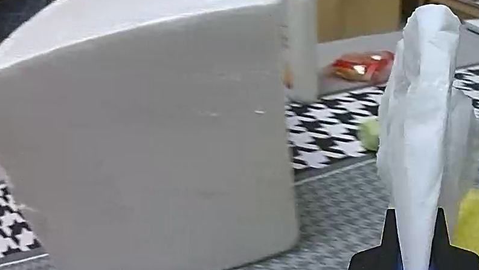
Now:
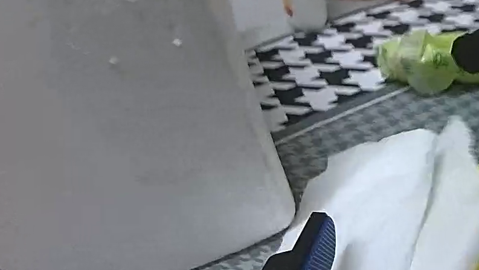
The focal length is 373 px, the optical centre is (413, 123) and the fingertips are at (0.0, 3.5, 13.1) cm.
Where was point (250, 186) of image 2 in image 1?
[279, 211]
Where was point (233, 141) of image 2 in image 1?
[272, 179]
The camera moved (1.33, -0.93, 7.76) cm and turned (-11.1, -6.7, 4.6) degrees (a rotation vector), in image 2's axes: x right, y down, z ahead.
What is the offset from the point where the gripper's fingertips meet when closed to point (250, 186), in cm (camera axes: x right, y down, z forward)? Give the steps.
Same point in image 1: (279, 211)
Lens distortion: large, but it has little effect on this depth
Corrected for the turn = (279, 211) rotated by (11.1, 6.7, -4.6) degrees = (334, 144)
Shift in x = 334 - 250 = 84 px
Pixels from centre = 334 - 413 = -79 px
Depth = (focal length * move right - pixels from centre * move ahead) / shift = (373 * 1.33 - (-79) * 7.76) / 84 = (496.09 - (-613.04)) / 84 = 1109.13 / 84 = 13.2 cm
Right of the camera ~ -6.3 cm
Down from the camera ~ 2.4 cm
Offset = (right, down, depth) - fingertips = (-6.3, 2.4, 13.2) - (0.0, 3.5, 13.1) = (-6.3, -1.1, 0.1) cm
Between the fingers? no
